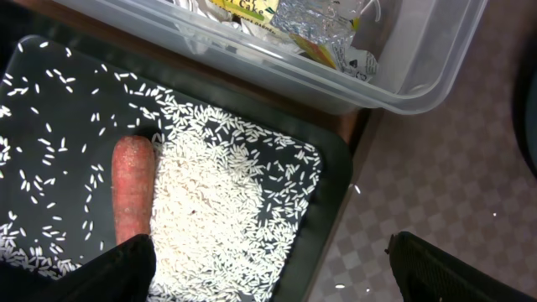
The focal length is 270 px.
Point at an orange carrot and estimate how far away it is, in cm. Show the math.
Location: (132, 189)
Endpoints: (112, 190), (153, 190)
Size in pixels = 153 - 112 = 41 px
Real size ≈ 2.6 cm
Distance from the camera = focal length · real size / size in pixels = 270 · 2.6 / 41 = 17.1 cm
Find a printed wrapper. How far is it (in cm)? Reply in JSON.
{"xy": [336, 33], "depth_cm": 19.1}
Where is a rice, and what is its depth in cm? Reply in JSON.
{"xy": [218, 209], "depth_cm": 20.5}
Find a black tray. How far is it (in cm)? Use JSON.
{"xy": [332, 193], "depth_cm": 21.0}
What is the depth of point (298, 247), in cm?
20.9
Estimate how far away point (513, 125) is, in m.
0.219
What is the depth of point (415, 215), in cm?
21.5
